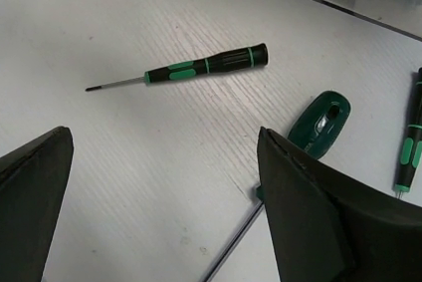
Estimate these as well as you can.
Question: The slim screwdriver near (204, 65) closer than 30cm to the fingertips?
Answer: Yes

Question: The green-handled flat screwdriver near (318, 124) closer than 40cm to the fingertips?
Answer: Yes

